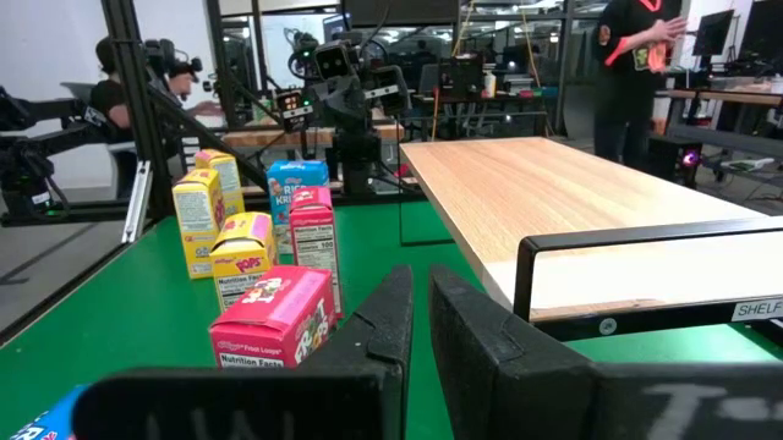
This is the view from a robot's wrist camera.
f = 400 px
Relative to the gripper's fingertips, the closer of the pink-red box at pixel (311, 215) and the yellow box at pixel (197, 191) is the pink-red box.
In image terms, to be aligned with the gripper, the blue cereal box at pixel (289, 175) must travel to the right.
